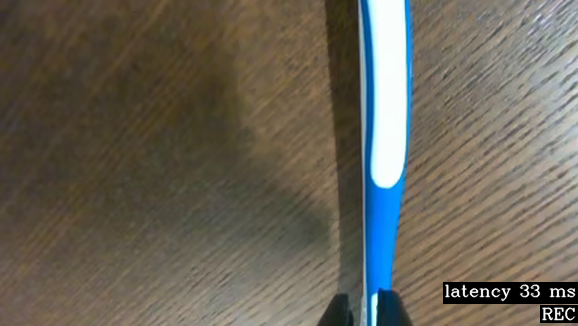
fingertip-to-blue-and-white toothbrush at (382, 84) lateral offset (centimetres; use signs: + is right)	+0.6
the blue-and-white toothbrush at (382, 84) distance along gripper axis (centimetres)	1.4
